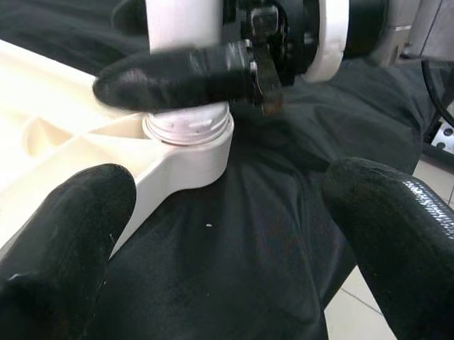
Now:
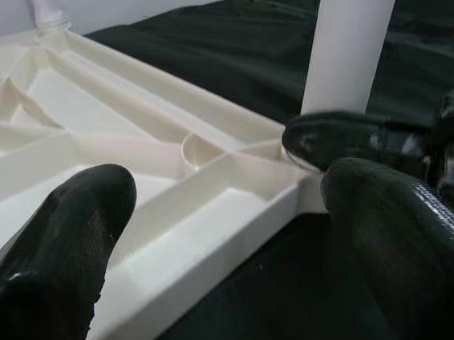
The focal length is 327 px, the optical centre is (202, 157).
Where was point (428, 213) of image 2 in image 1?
on the gripper
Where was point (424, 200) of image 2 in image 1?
on the gripper
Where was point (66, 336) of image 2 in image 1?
on the gripper
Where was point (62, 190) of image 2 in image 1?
on the gripper
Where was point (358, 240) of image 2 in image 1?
on the gripper
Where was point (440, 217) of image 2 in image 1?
on the gripper
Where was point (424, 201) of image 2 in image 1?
on the gripper
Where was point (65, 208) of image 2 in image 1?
on the gripper
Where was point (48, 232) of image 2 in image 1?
on the gripper
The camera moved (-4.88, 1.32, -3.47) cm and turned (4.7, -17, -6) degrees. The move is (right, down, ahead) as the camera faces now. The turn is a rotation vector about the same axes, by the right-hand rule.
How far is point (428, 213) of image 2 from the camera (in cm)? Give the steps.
In image 1: it moves with the camera, so can't triangulate
Depth by eye ≈ 6.4 cm
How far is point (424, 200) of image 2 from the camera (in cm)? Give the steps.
In image 1: it moves with the camera, so can't triangulate
Depth by eye ≈ 6.7 cm
